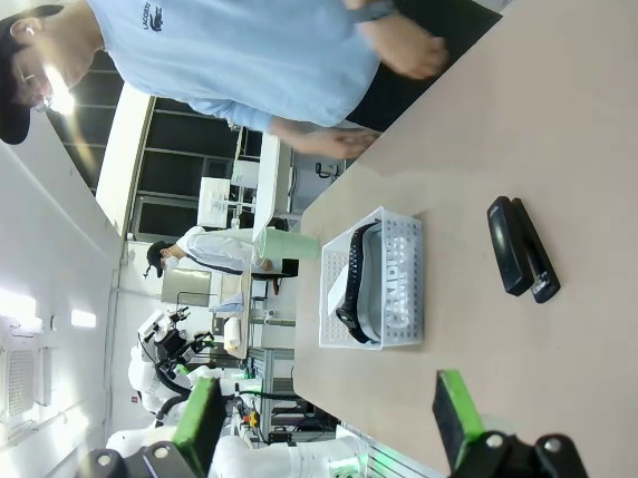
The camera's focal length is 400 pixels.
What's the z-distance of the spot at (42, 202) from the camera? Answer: about 2.57 metres
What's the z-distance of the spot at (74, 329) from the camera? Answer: about 3.26 metres
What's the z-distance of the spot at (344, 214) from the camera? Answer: about 0.97 metres
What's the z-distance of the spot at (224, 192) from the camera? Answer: about 4.30 metres
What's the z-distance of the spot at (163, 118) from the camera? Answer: about 4.98 metres
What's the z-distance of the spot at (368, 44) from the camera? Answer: about 0.67 metres
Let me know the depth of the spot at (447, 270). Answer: about 0.54 metres
